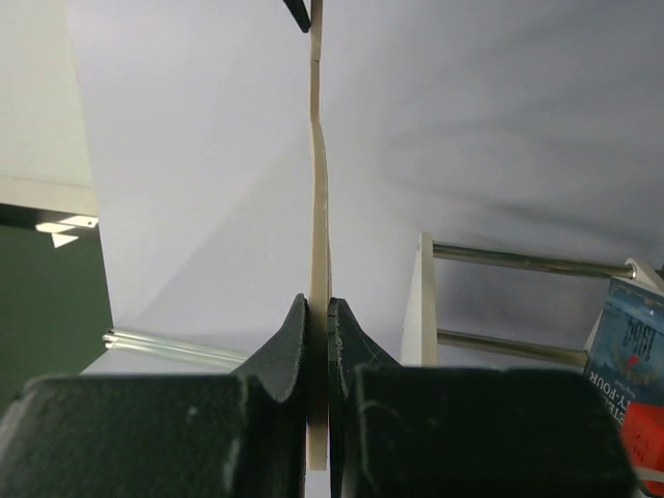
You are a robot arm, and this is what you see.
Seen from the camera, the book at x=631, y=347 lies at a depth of 48.7 centimeters.
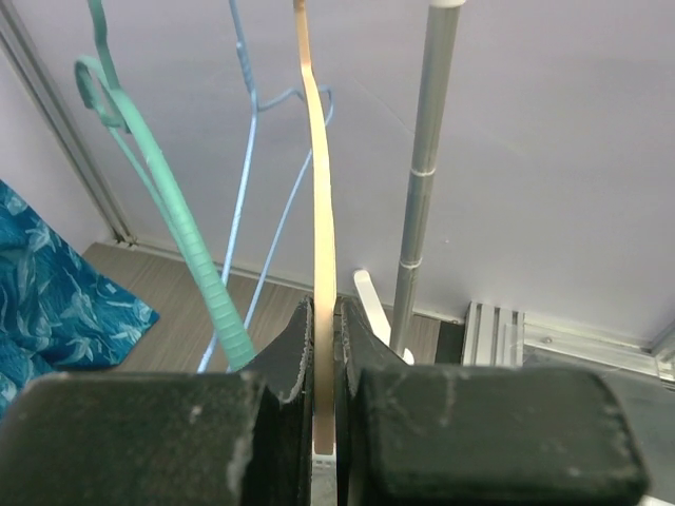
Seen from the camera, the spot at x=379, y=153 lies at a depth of 56.0 centimeters.
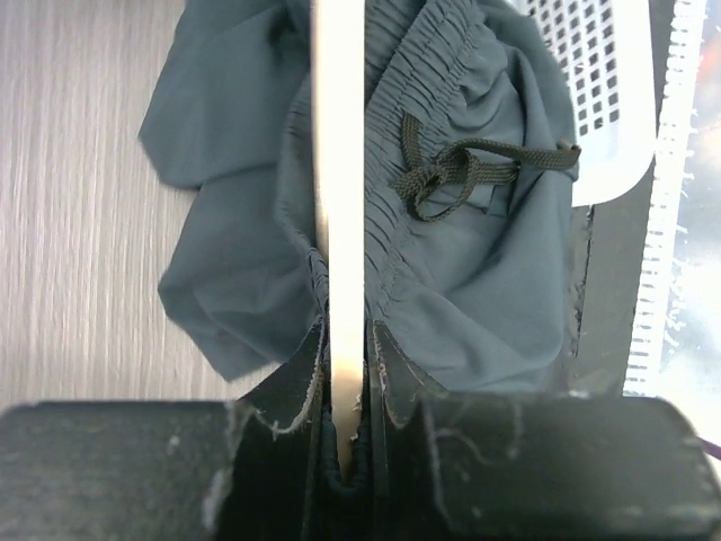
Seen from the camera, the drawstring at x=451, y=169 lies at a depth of 23.1 centimeters.
